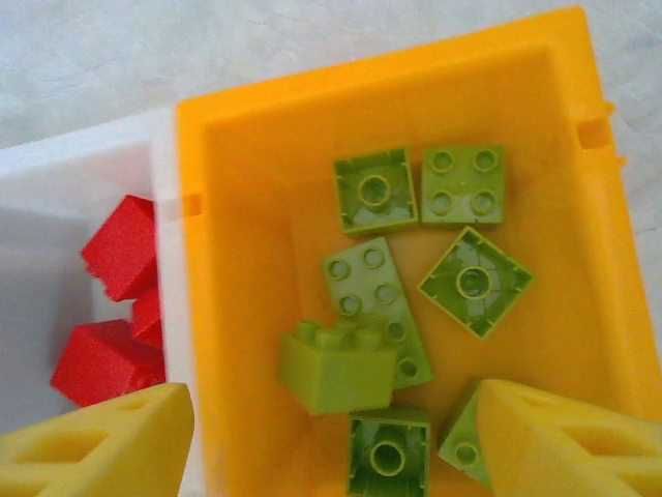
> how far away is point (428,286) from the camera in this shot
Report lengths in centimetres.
15.9 centimetres.
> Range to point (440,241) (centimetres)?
17.7 centimetres.
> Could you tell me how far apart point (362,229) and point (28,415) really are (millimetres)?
171 millimetres.
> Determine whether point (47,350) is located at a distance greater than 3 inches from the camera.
Yes.
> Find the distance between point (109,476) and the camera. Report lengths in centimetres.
6.0 centimetres.
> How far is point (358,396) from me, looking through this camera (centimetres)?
14.3 centimetres.
